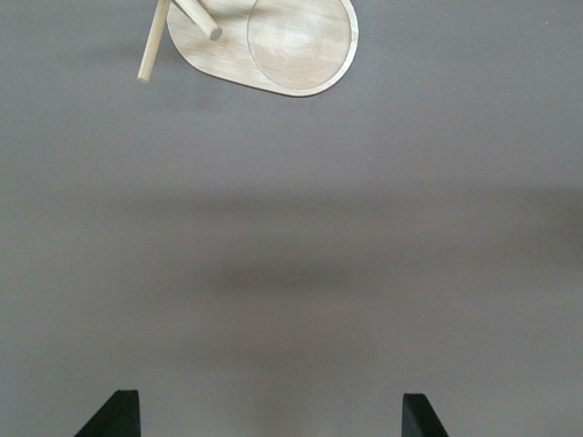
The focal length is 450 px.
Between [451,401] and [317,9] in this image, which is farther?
[451,401]

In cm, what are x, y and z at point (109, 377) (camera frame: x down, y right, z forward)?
(22.5, -25.7, 62.5)

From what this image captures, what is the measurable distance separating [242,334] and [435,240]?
292 millimetres

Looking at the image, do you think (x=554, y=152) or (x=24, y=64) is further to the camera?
(x=554, y=152)

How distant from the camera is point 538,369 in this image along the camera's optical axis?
641mm

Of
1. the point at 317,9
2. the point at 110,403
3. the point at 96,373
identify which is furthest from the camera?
the point at 96,373

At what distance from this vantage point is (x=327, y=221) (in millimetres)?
578

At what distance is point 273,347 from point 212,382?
0.103 metres

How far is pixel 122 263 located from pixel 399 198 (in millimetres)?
371

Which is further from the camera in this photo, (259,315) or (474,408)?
(474,408)

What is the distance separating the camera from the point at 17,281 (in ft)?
1.926

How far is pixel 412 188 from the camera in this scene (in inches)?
22.46

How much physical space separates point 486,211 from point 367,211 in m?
0.159

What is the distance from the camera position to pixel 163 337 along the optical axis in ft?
2.009

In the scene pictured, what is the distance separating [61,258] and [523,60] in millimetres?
631

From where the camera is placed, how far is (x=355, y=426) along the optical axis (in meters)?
0.656

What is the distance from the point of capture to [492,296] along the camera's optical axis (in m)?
0.610

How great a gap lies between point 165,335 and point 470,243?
1.426ft

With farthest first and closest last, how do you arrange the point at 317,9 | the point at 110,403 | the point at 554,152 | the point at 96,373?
the point at 96,373, the point at 554,152, the point at 317,9, the point at 110,403

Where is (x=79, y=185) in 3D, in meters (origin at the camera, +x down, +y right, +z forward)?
(-0.040, -0.263, 0.559)

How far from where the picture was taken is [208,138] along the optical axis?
0.550 m

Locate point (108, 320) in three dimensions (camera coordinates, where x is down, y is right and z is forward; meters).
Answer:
(0.139, -0.248, 0.604)

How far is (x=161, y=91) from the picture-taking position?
536 millimetres
